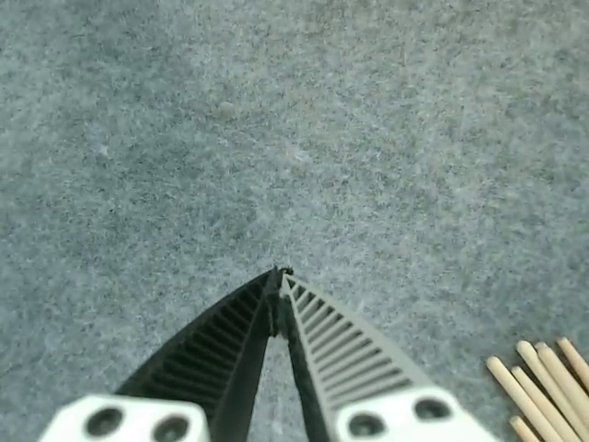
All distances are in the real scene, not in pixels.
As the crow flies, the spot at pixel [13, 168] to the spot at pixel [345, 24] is 167 millimetres.
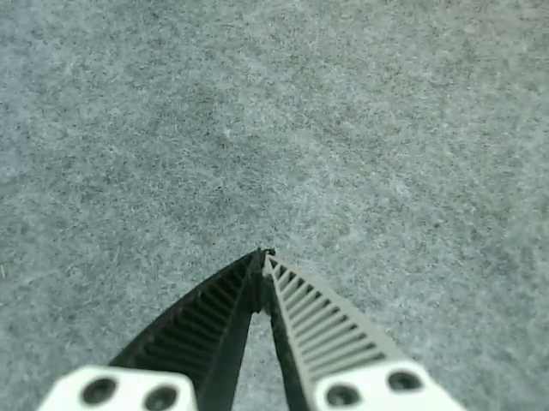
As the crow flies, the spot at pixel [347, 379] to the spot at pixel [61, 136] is 179 millimetres.
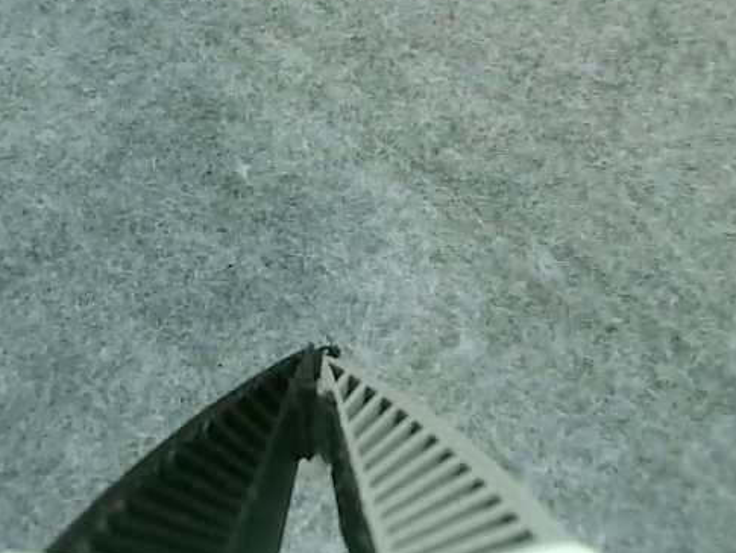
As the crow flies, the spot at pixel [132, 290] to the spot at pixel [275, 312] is 39 millimetres.
